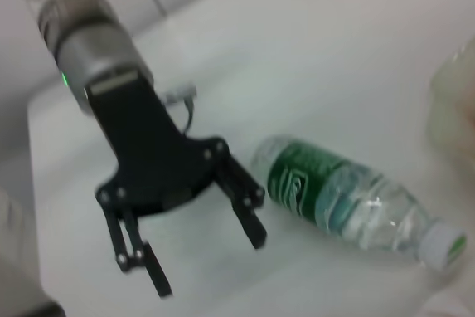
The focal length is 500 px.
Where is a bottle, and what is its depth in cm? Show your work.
Pixel: (346, 203)
Edges: (254, 155), (460, 253)
Span in pixels = √((460 - 254)² + (253 - 155)²) = 228 px
True span ≈ 17.9 cm
Depth = focal length × true span / span in pixels = 500 × 17.9 / 228 = 39.3 cm
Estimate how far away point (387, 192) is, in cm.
35.6
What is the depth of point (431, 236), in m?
0.33
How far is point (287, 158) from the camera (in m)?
0.40
